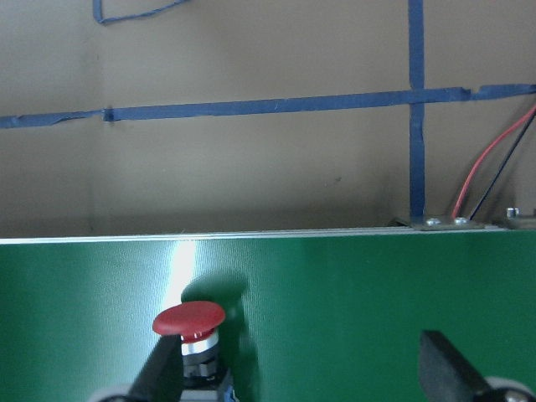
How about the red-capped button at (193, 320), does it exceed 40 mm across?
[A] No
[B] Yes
[A] No
